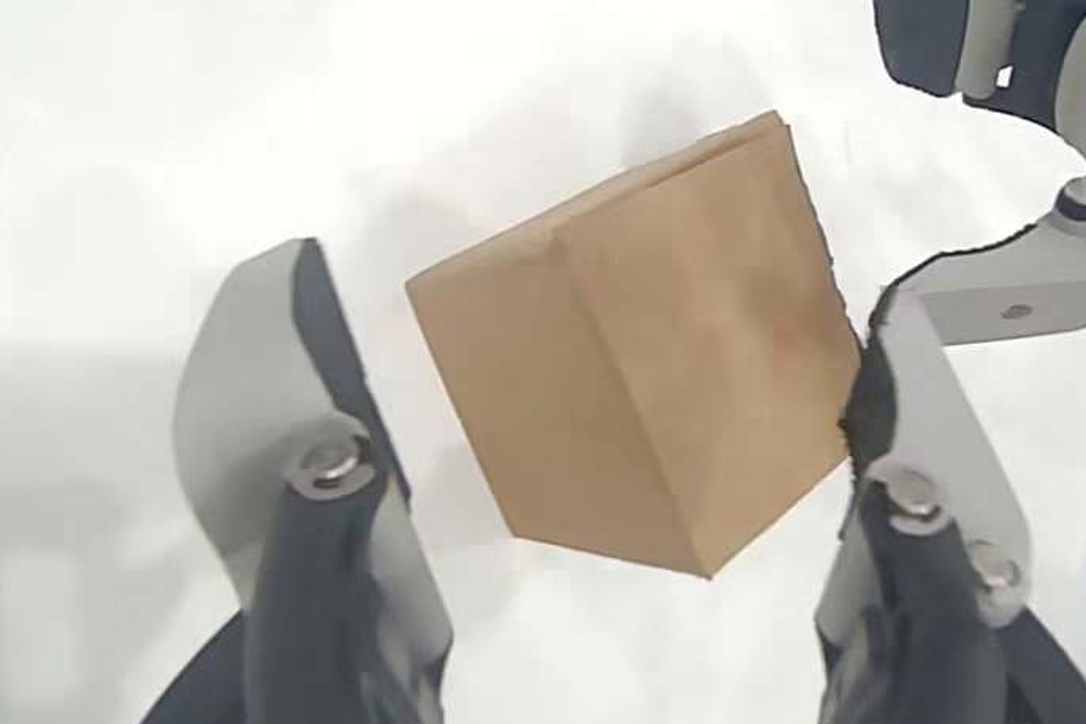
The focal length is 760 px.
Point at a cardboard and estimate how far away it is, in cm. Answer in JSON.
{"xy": [646, 358], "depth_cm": 14.9}
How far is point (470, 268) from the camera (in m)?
0.17
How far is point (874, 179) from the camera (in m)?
0.35
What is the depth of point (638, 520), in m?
0.16
